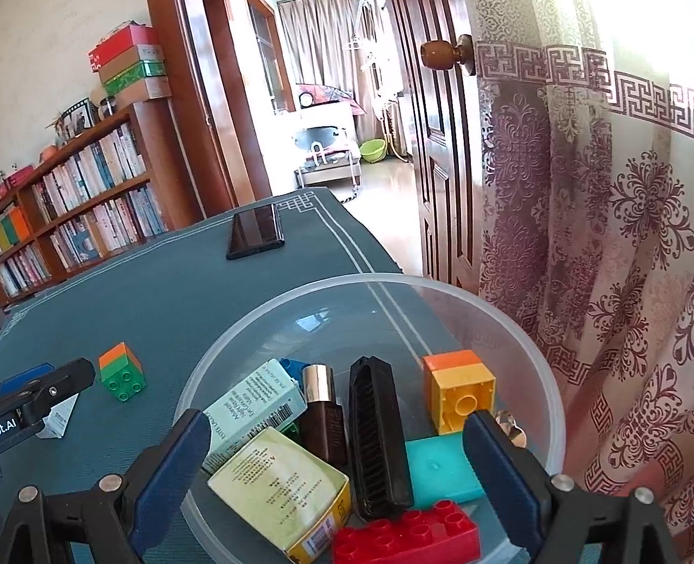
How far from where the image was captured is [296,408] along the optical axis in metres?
0.16

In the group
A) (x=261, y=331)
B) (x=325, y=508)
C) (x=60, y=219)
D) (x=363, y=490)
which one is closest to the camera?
(x=325, y=508)

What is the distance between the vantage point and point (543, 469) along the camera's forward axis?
0.07 metres

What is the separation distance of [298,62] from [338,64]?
1.841 feet

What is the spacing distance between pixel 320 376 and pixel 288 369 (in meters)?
0.03

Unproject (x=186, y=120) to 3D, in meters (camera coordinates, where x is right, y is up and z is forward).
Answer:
(-0.595, 0.634, 1.063)

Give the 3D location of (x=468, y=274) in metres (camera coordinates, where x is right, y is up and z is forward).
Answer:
(0.268, 0.020, 0.706)

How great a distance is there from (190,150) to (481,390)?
1315 millimetres

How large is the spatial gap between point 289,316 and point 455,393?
136mm

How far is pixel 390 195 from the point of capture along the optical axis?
289.9cm

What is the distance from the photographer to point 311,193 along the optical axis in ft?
1.89

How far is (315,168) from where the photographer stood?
3.01 metres

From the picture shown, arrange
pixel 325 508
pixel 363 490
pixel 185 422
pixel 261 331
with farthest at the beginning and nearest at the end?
pixel 261 331 > pixel 363 490 > pixel 325 508 > pixel 185 422

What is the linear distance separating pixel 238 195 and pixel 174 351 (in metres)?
1.15

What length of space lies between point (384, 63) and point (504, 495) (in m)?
4.58

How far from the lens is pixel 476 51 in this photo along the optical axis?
0.31 m

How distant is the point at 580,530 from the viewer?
43 mm

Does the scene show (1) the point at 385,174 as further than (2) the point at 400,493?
Yes

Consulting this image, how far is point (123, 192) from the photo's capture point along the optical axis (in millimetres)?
1041

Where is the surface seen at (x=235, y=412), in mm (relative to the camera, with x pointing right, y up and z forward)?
(-53, -61, 144)

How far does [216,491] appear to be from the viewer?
118 millimetres

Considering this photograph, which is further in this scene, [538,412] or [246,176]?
[246,176]

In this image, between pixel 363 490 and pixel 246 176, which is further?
pixel 246 176
